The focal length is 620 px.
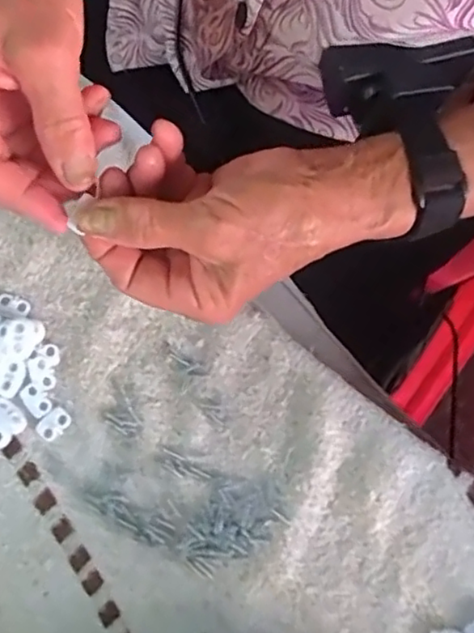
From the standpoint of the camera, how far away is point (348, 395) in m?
0.345

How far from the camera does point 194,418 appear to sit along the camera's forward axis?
1.115 feet

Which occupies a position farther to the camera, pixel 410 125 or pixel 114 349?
pixel 114 349

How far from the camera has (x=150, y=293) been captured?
0.970 feet

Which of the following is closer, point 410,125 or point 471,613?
point 410,125

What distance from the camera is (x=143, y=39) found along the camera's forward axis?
0.432m

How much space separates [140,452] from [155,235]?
126 millimetres

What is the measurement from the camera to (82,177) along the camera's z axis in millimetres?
276

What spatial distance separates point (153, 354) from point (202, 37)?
7.56 inches

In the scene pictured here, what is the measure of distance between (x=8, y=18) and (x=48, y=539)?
0.256m

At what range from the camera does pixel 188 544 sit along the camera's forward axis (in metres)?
0.330

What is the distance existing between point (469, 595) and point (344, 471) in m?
0.085

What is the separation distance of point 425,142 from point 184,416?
18.7cm

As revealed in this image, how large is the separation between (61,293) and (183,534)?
14.5 cm

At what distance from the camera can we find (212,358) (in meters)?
0.344

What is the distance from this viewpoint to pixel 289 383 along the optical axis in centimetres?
34.4

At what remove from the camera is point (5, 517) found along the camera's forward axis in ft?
1.083

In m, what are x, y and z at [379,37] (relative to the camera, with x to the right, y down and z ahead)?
(0.065, -0.128, 0.281)

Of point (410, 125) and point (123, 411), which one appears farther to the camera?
point (123, 411)

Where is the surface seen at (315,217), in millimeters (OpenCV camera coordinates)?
(34, -44, 274)

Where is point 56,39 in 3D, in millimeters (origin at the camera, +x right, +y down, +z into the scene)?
(-74, -114, 243)
